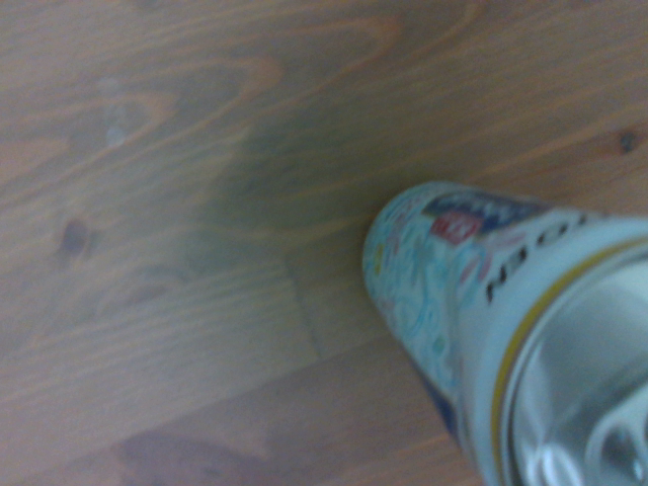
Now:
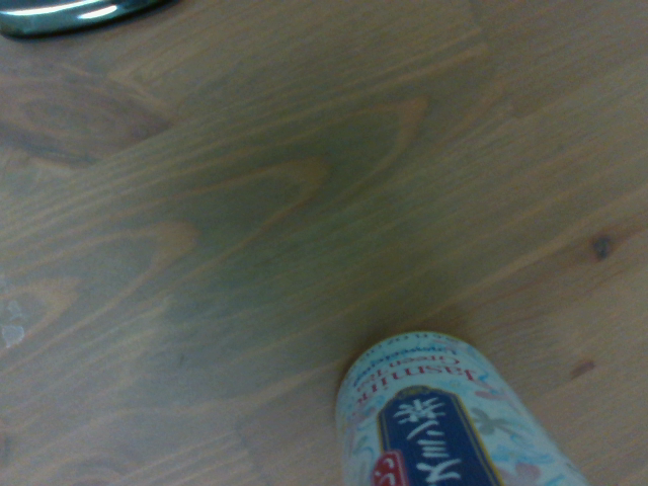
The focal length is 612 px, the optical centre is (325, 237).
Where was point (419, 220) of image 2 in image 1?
[473, 92]
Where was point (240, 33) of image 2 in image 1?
out of view
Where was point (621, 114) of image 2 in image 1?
out of view
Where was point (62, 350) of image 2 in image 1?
[152, 160]
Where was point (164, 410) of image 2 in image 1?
[231, 228]
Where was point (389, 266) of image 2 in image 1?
[441, 130]
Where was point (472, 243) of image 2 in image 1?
[516, 120]
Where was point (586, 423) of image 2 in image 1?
hidden
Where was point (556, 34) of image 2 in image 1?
out of view
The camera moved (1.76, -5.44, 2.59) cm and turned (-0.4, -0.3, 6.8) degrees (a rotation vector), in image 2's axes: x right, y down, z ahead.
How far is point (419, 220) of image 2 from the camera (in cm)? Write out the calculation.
Match in image 1: (473, 92)
Lens distortion: small
Without the rotation = (473, 92) rotated by (0.4, 0.3, -6.8) degrees = (458, 71)
Shift in y = 71 - 220 = -149 px
Pixels from centre = 71 - 237 = -166 px
Depth = (focal length * move down - pixels from centre * move ahead) / shift = (612 * (-5.44) - (-166) * 2.59) / (-149) = (-3329.28 - (-429.94)) / (-149) = -2899.34 / (-149) = 19.5 cm
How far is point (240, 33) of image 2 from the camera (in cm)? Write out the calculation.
Match in image 1: out of view, so can't triangulate
Depth ~ 18.0 cm
